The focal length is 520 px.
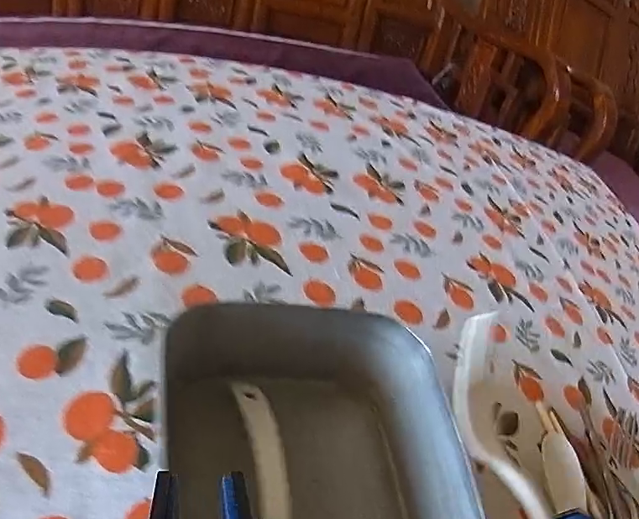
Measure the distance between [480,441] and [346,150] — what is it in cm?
31.1

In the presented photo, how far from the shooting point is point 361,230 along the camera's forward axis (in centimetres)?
39.6

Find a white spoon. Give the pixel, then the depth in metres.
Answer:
[274,461], 0.221 metres

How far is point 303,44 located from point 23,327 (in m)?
1.095

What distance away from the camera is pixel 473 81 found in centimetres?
106.6

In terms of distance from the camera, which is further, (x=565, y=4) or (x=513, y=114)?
(x=565, y=4)

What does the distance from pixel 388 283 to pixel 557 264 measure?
0.226 m

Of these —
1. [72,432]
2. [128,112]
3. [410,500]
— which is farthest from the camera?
[128,112]

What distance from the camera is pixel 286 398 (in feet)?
0.820

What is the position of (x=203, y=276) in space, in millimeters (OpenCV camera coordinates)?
(-69, 10, 305)

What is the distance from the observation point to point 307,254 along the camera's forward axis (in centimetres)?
35.2

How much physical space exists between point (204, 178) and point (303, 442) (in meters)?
0.230

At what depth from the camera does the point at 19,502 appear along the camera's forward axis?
168 millimetres

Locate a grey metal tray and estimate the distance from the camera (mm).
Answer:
(433, 393), 224 mm

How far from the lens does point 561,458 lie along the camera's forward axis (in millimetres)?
264

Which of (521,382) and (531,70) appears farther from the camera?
(531,70)

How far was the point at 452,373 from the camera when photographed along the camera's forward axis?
310mm

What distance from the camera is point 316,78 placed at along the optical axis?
2.137ft

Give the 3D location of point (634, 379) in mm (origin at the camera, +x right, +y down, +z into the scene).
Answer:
(282, 85, 384)
